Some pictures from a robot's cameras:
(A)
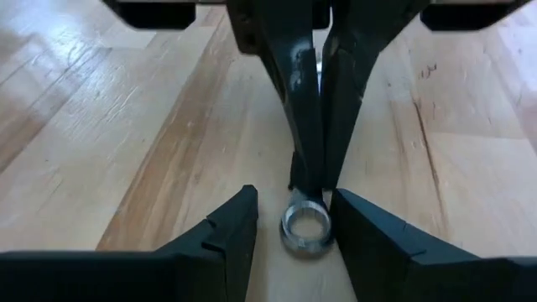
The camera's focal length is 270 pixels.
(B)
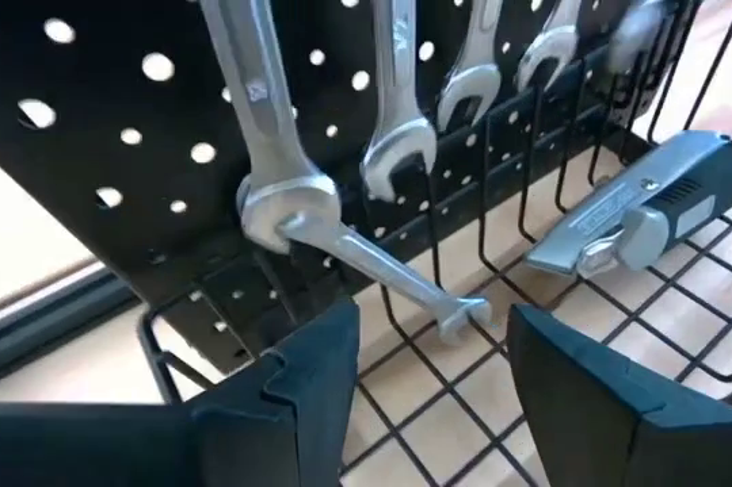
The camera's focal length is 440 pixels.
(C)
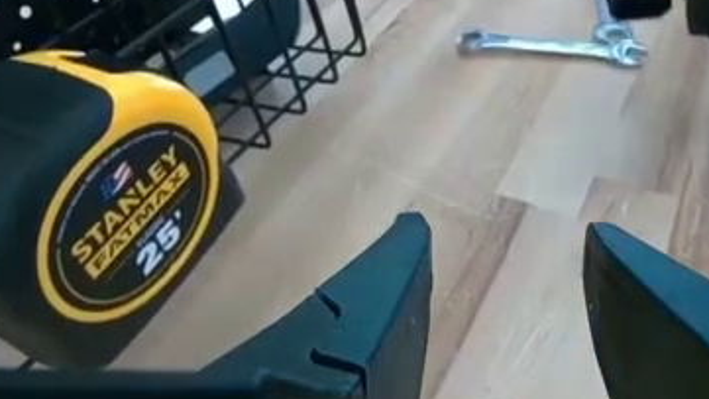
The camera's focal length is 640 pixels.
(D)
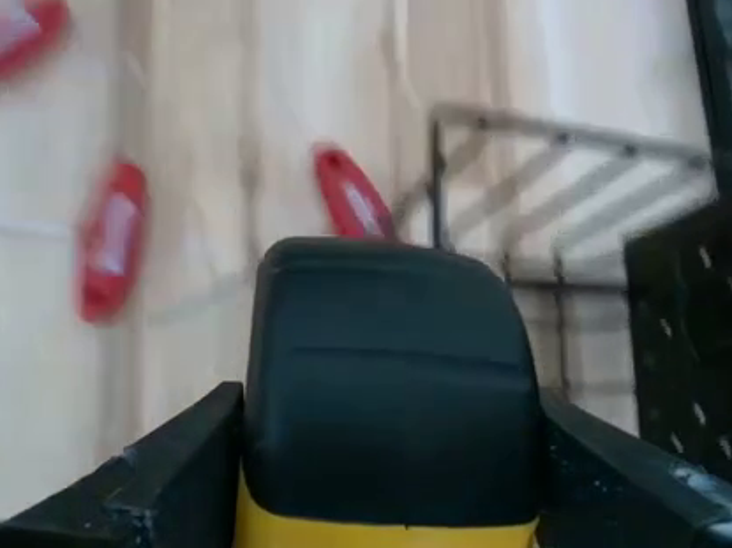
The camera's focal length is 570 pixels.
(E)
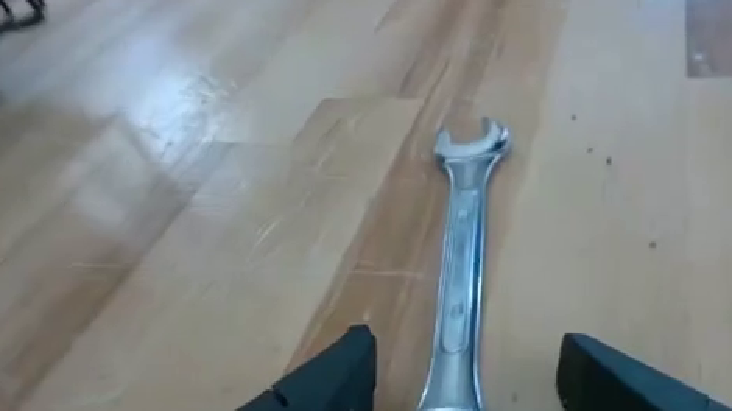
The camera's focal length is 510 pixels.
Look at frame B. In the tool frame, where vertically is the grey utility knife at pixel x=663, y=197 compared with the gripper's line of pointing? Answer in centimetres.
Up: 0.9 centimeters
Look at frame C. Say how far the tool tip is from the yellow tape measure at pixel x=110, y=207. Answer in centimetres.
11.9 centimeters
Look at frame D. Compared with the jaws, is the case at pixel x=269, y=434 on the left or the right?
Left
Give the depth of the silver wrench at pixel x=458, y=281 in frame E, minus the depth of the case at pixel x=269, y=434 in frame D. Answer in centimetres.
4.1 centimeters
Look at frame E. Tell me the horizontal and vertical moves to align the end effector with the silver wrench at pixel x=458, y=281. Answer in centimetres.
Left: 0.2 centimeters, then up: 1.0 centimeters
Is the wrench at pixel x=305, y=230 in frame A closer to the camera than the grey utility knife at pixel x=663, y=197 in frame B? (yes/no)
Yes
